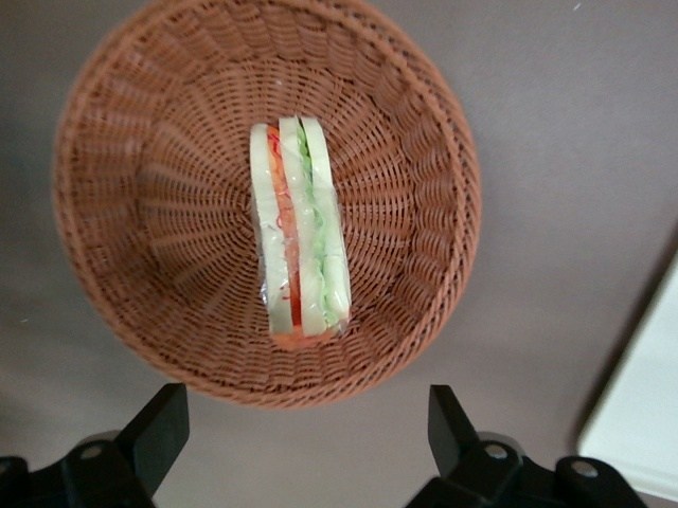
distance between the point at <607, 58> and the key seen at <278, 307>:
Key not visible.
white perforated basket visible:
0.
the point at <390, 26> depth value:
23.9 cm.
basket in frame:
1.
